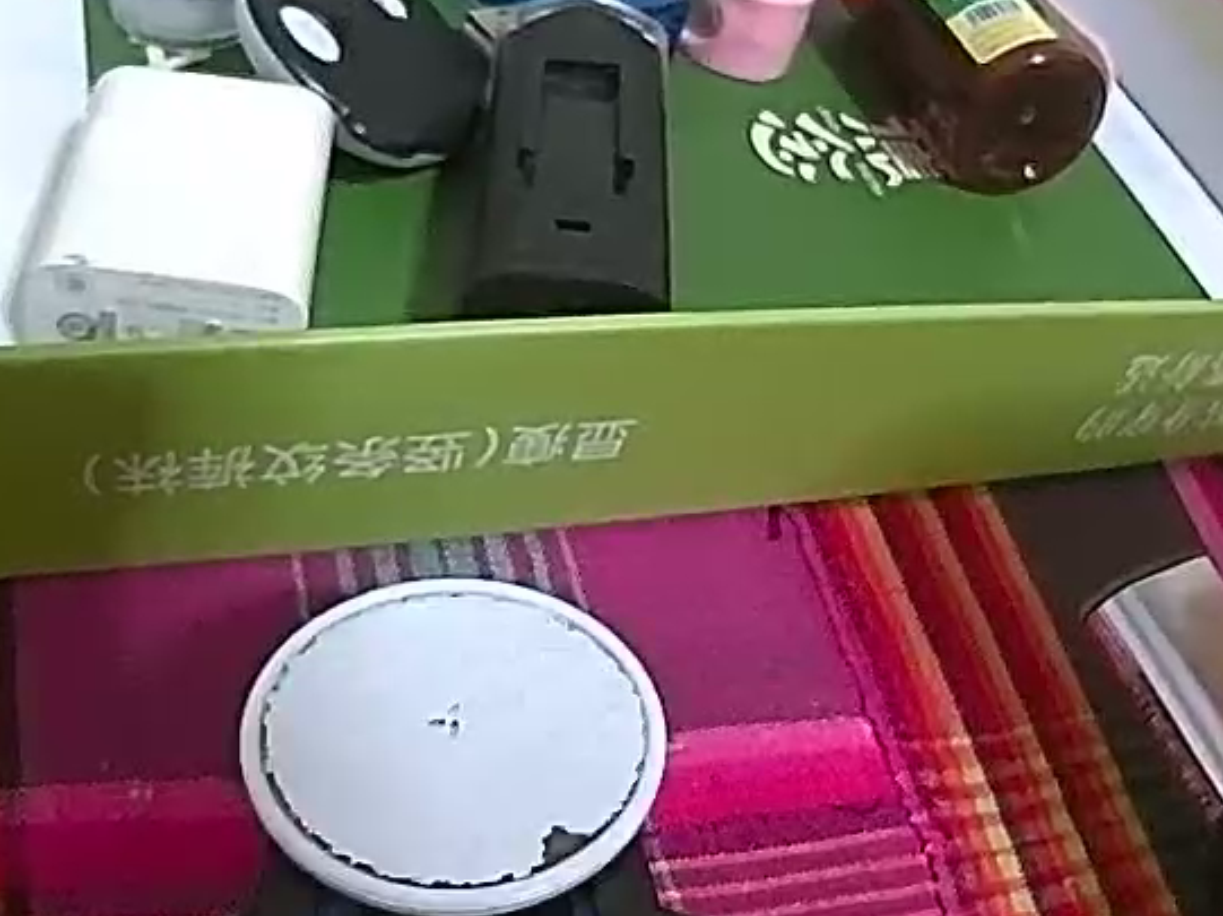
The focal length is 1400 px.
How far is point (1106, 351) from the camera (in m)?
0.16
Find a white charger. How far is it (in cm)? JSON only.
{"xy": [181, 218], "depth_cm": 15.9}
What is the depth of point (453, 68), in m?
0.20
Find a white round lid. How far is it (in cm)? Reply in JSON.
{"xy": [444, 749], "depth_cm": 10.7}
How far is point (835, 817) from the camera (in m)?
0.15
